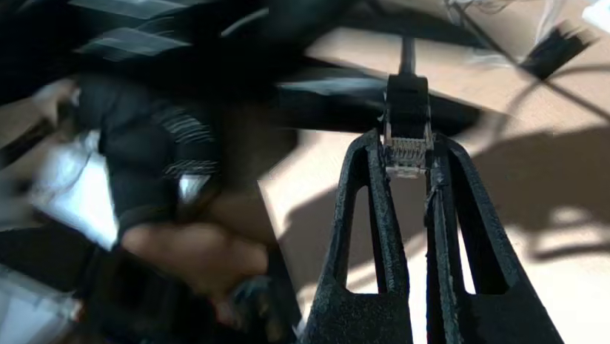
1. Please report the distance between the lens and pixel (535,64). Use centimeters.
Depth: 42.6 centimeters.
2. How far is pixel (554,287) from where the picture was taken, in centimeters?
33.7 centimeters or so.
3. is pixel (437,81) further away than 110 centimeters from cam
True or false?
false
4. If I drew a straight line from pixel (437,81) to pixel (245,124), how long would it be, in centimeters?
39.2 centimeters
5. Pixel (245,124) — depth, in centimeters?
Around 16.5 centimeters.
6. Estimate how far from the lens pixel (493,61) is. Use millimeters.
467 millimeters.
